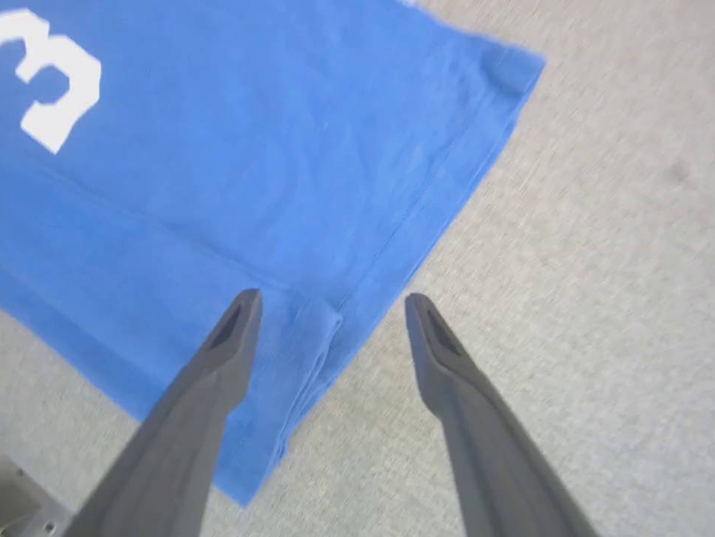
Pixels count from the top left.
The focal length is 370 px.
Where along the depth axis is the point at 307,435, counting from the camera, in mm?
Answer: around 157 millimeters
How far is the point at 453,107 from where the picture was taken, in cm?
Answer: around 19 centimeters
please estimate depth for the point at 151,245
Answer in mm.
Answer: around 163 millimeters
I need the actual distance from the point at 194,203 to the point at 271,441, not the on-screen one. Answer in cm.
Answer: around 11 centimeters
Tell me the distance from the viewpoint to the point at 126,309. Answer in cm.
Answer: around 16 centimeters
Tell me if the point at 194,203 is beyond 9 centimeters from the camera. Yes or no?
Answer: yes
